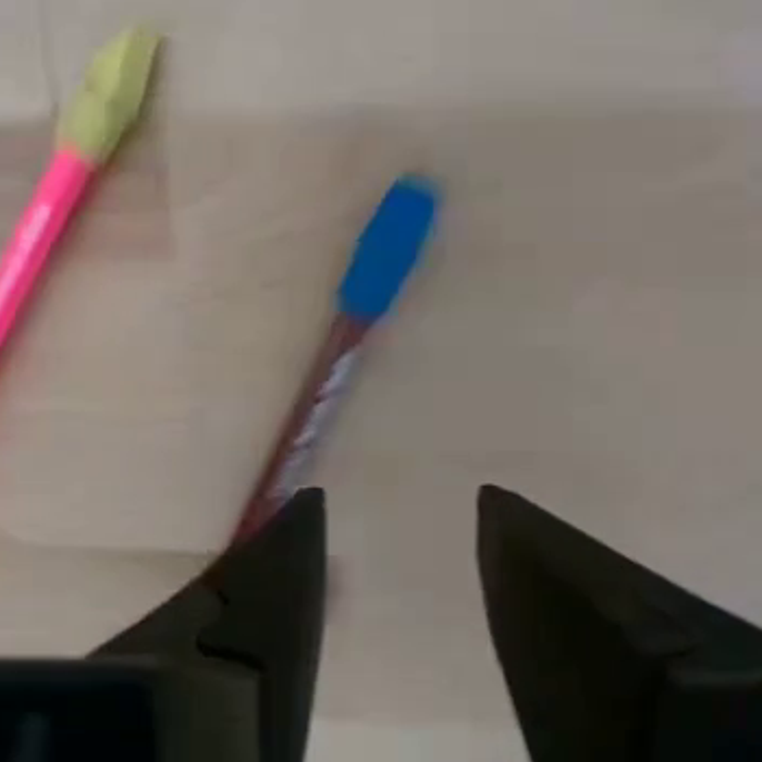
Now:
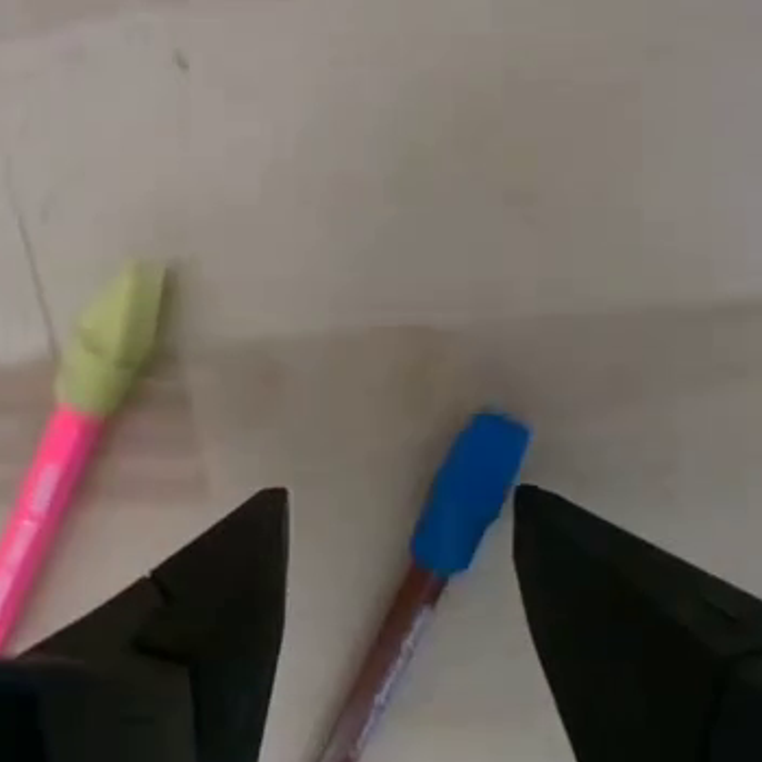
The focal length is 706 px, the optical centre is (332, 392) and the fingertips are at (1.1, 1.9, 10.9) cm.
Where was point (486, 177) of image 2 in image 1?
out of view
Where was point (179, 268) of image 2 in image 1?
[168, 45]
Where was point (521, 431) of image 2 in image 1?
[430, 201]
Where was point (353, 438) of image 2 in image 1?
[297, 203]
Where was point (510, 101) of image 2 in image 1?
out of view
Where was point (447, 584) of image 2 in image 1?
[367, 330]
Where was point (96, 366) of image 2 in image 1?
[93, 106]
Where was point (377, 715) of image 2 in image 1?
[305, 454]
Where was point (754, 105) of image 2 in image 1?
out of view
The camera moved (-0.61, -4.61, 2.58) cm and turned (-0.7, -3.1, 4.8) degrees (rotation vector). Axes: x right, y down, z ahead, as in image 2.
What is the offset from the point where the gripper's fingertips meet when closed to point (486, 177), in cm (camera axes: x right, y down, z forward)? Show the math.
Same point in image 1: out of view, so can't triangulate
Depth by eye ≈ 9.9 cm
Right of the camera = (x − centre x) × depth / focal length = (486 − 332) × 9.9 / 706 = 2.2 cm
Down from the camera = (y − centre y) × depth / focal length = (177 − 392) × 9.9 / 706 = -3.0 cm
Offset = (right, down, depth) − fingertips = (2.2, -3.0, 9.9) − (1.1, 1.9, 10.9) = (1.1, -4.9, -1.0) cm
Between the fingers? no
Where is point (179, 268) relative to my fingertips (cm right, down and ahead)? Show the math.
Same point in image 1: (168, 45)
Lens distortion: small
Corrected for the turn = (168, 45) rotated by (0.7, 3.1, -4.8) degrees = (178, 52)
Shift in y = 52 − 268 = -216 px
Pixels from centre = 52 − 392 = -340 px
Depth = (focal length × move down − pixels from centre × move ahead) / shift = (706 × (-4.61) − (-340) × 2.58) / (-216) = (-3254.66 − (-877.2)) / (-216) = -2377.46 / (-216) = 11.0 cm
Right of the camera = (x − centre x) × depth / focal length = (179 − 332) × 11.0 / 706 = -2.4 cm
Down from the camera = (y − centre y) × depth / focal length = (268 − 392) × 11.0 / 706 = -1.9 cm
Offset = (right, down, depth) − fingertips = (-2.4, -1.9, 11.0) − (1.1, 1.9, 10.9) = (-3.5, -3.8, 0.1) cm
Between the fingers? no
